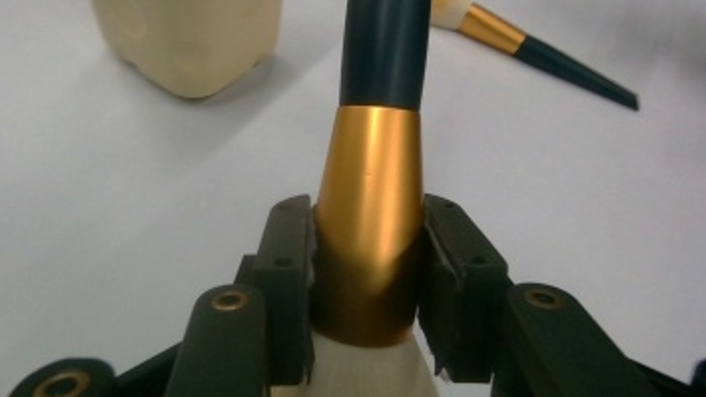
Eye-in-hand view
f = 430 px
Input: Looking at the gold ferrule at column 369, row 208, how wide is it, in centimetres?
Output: 1.9 cm
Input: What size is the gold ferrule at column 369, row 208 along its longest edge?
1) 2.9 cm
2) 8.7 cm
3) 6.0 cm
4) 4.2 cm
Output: 4)
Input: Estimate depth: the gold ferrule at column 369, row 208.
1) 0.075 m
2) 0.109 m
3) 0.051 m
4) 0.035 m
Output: 1)
